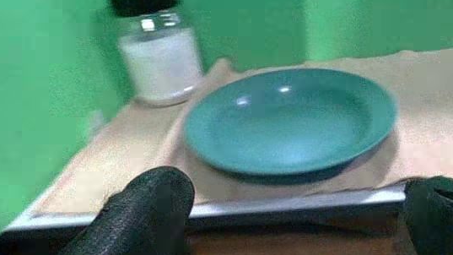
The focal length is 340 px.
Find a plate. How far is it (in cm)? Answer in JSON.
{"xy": [290, 122], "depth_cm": 40.2}
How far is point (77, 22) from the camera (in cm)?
42.1
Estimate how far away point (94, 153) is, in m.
0.41
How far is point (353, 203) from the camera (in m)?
0.28
